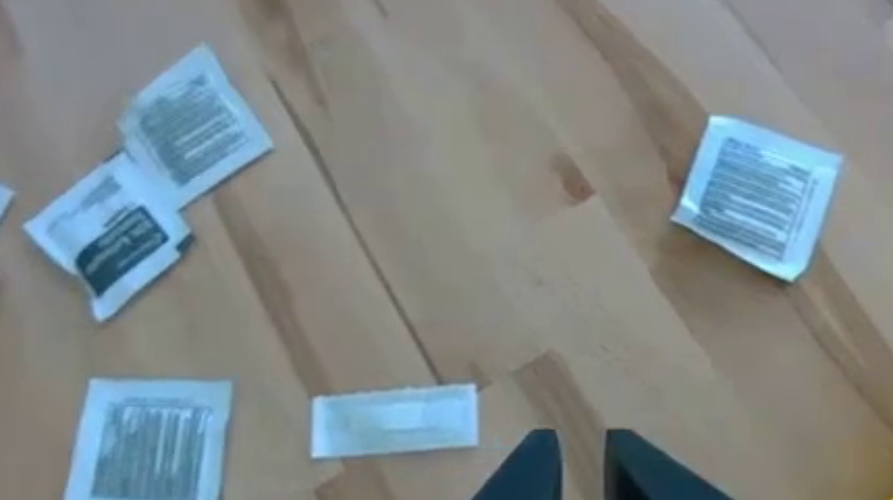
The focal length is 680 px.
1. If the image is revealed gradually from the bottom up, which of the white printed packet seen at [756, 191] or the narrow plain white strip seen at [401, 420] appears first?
the narrow plain white strip
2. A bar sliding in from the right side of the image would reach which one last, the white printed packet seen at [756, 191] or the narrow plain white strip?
the narrow plain white strip
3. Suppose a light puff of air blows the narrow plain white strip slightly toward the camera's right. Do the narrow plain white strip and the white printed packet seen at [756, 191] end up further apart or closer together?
closer together
